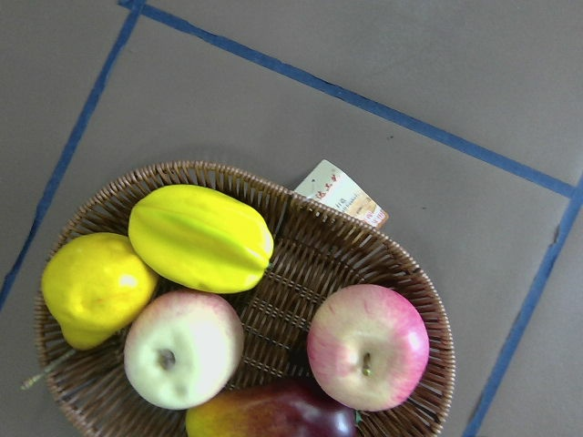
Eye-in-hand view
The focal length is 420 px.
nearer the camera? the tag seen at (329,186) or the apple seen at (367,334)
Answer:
The apple
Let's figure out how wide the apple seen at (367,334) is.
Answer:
7.6cm
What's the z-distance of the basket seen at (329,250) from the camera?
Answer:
33.3cm
